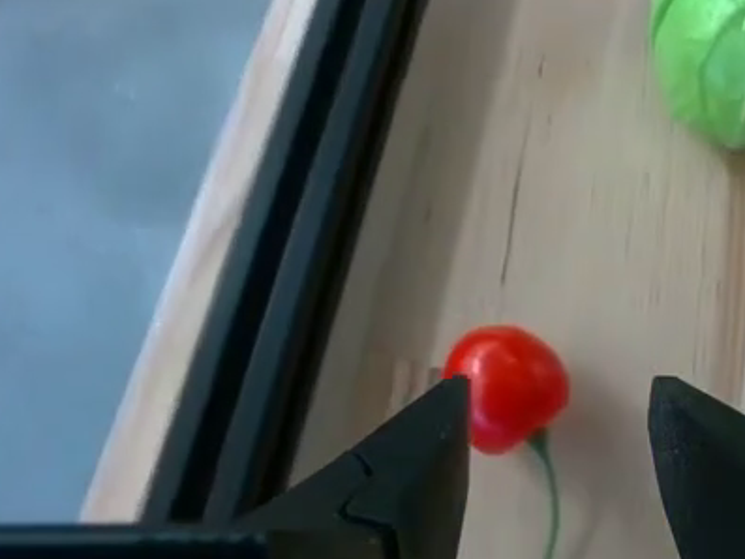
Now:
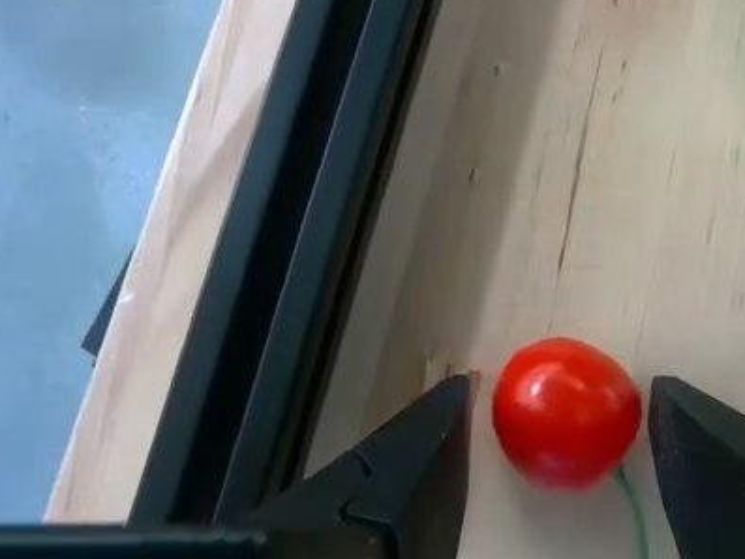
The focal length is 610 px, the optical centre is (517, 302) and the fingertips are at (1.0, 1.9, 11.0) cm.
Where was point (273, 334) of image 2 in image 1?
[260, 340]
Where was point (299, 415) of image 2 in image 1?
[287, 406]
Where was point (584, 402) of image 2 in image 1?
[515, 373]
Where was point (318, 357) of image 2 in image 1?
[303, 358]
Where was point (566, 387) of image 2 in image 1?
[500, 361]
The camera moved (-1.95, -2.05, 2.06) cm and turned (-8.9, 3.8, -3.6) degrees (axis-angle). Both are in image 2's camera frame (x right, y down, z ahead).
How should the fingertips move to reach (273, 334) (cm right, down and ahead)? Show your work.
Same point in image 1: (260, 340)
Lens distortion: small
Corrected for the turn = (260, 340) rotated by (8.9, -3.8, 3.6) degrees = (211, 227)
Parallax in y = 227 − 334 = -107 px
Pixels from centre = 227 − 302 = -75 px
Depth = (focal length × move down − pixels from centre × move ahead) ÷ parallax = (610 × (-2.05) − (-75) × 2.06) ÷ (-107) = (-1250.5 − (-154.5)) ÷ (-107) = -1096 ÷ (-107) = 10.2 cm
Right of the camera = (x − centre x) × depth ÷ focal length = (273 − 517) × 10.2 ÷ 610 = -4.1 cm
Down from the camera = (y − centre y) × depth ÷ focal length = (334 − 302) × 10.2 ÷ 610 = 0.5 cm
Offset = (right, down, depth) − fingertips = (-4.1, 0.5, 10.2) − (1.0, 1.9, 11.0) = (-5.1, -1.4, -0.8) cm
Would the fingertips close on that exact spot? no
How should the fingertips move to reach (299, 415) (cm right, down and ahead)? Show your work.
Same point in image 1: (287, 406)
Lens distortion: small
Corrected for the turn = (287, 406) rotated by (8.9, -3.8, 3.6) degrees = (240, 296)
Parallax in y = 296 − 415 = -119 px
Pixels from centre = 296 − 302 = -6 px
Depth = (focal length × move down − pixels from centre × move ahead) ÷ parallax = (610 × (-2.05) − (-6) × 2.06) ÷ (-119) = (-1250.5 − (-12.36)) ÷ (-119) = -1238.14 ÷ (-119) = 10.4 cm
Right of the camera = (x − centre x) × depth ÷ focal length = (299 − 517) × 10.4 ÷ 610 = -3.7 cm
Down from the camera = (y − centre y) × depth ÷ focal length = (415 − 302) × 10.4 ÷ 610 = 1.9 cm
Offset = (right, down, depth) − fingertips = (-3.7, 1.9, 10.4) − (1.0, 1.9, 11.0) = (-4.7, 0.0, -0.6) cm
Would the fingertips close on that exact spot? maybe
